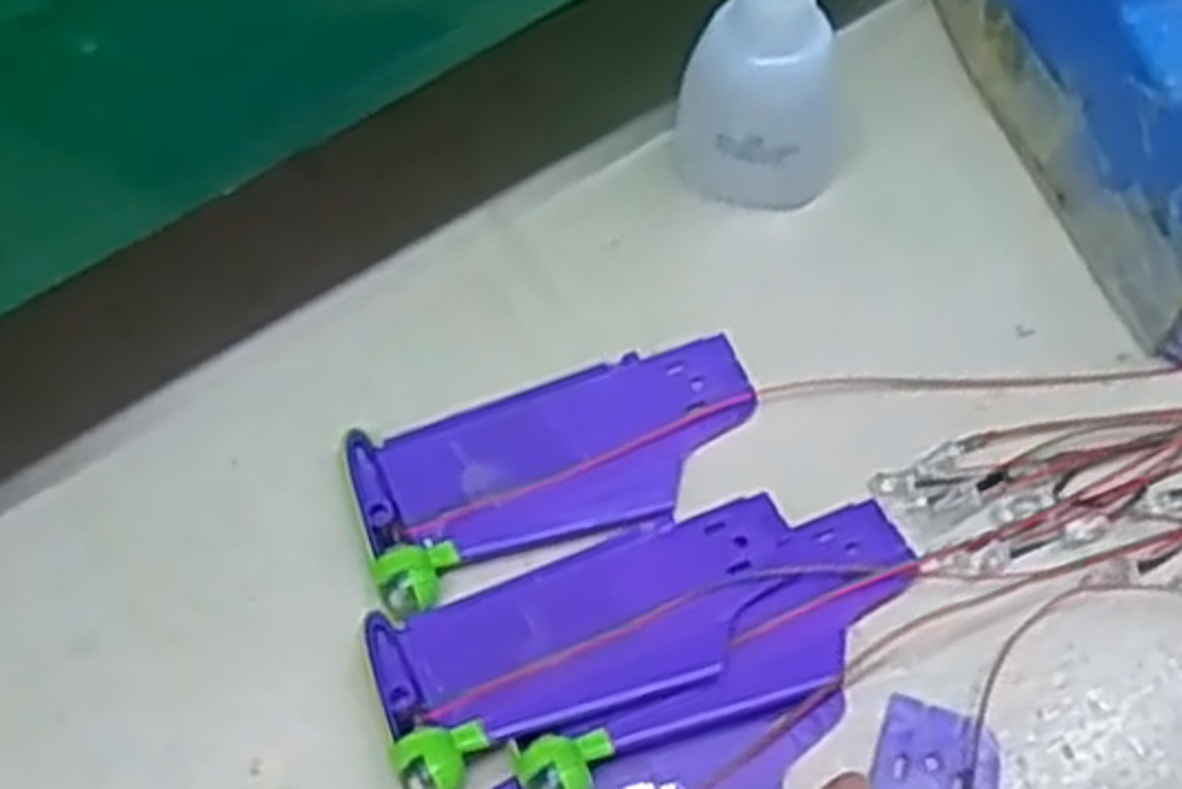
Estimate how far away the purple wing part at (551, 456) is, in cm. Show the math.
Edges: (357, 514), (757, 407)
Physical size ~ 8.9 cm
Size in pixels = sqrt((757 - 357)**2 + (514 - 407)**2) = 414 px
Focal length ~ 1370 px
Depth = focal length * physical size / size in pixels = 1370 * 8.9 / 414 = 29.5 cm
